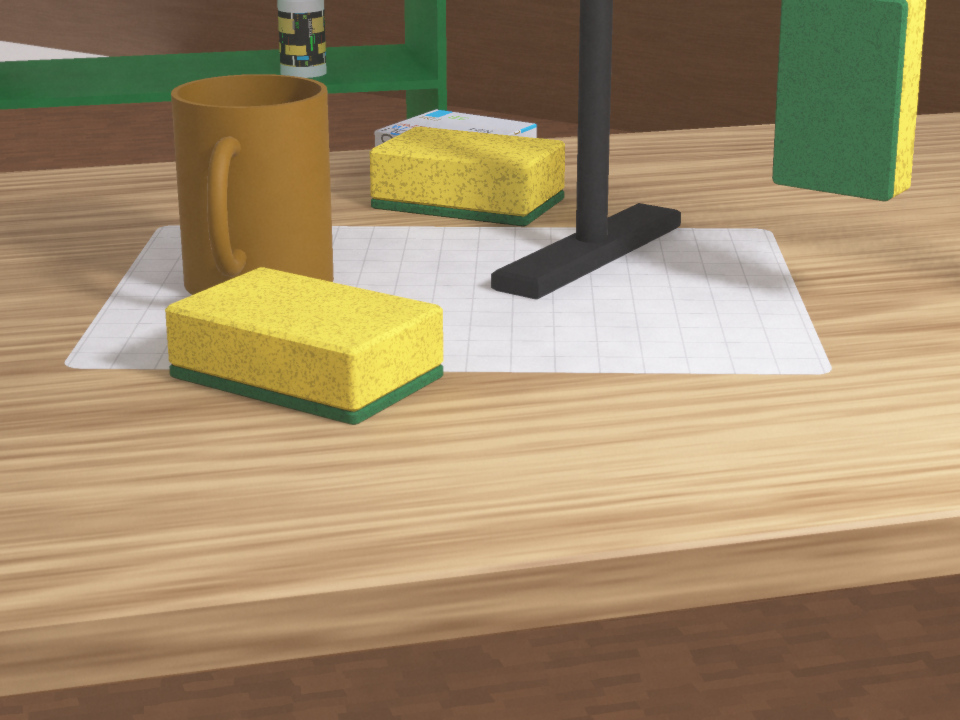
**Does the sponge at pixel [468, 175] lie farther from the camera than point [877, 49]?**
Yes.

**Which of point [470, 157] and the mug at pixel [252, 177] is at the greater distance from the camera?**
Point [470, 157].

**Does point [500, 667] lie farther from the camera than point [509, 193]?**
Yes.

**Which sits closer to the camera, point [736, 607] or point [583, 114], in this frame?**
Point [583, 114].

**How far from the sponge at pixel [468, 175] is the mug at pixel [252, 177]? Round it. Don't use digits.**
Nineteen centimetres.

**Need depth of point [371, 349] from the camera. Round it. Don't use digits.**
Seventy-six centimetres.

